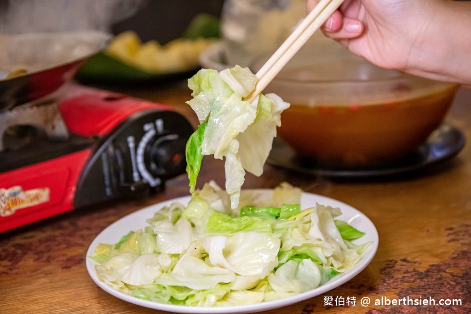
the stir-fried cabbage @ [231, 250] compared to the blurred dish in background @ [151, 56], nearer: The stir-fried cabbage
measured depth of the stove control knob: 760 mm
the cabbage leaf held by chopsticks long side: 106 mm
